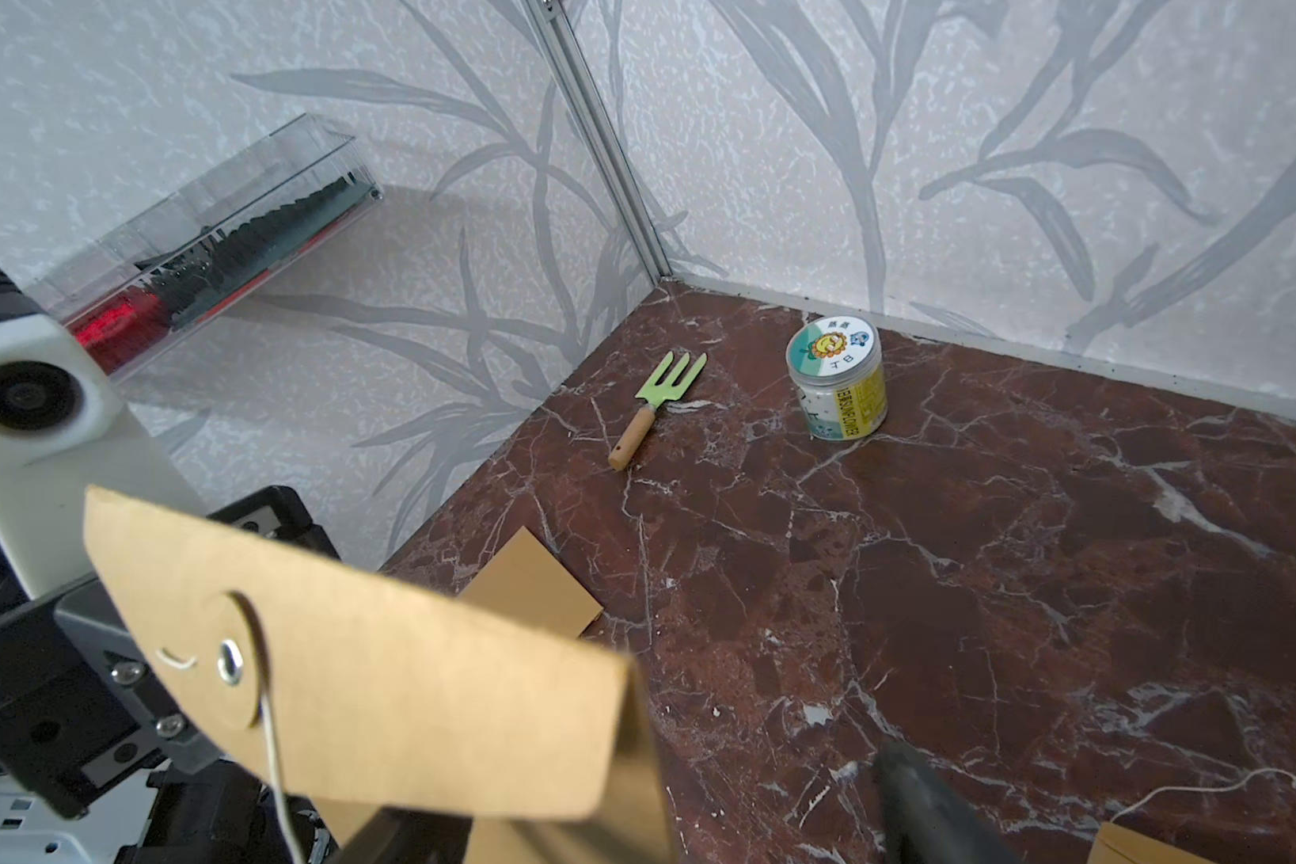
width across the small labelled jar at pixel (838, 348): 7.8 centimetres
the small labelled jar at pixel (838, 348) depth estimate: 49.0 centimetres
